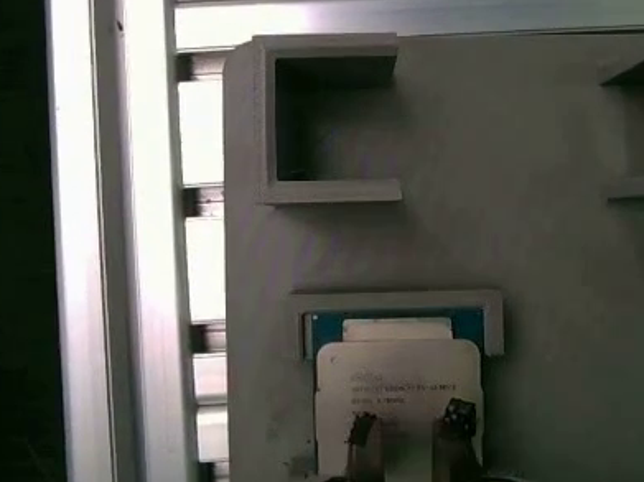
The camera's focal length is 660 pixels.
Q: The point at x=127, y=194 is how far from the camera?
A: ~196 millimetres.
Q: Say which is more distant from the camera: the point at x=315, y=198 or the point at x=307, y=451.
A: The point at x=307, y=451.
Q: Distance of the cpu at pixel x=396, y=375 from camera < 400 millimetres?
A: Yes.
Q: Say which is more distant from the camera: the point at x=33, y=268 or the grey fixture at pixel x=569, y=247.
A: The point at x=33, y=268.
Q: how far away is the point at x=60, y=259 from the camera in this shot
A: ~196 millimetres.
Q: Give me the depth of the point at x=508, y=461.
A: ~187 millimetres.
